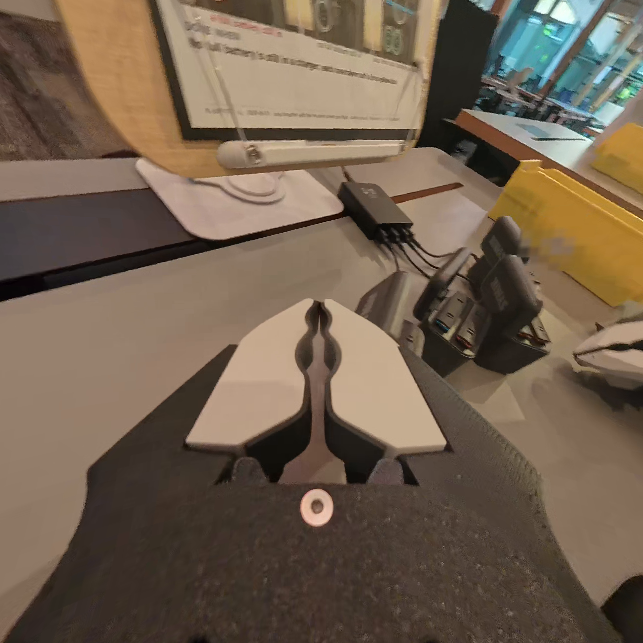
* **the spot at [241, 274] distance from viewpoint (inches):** 10.3
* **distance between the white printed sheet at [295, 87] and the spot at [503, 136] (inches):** 28.4
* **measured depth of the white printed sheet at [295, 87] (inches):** 8.0
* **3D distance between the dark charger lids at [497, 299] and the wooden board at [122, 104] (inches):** 12.0
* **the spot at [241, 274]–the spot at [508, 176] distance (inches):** 33.4
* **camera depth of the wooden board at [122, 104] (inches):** 5.7
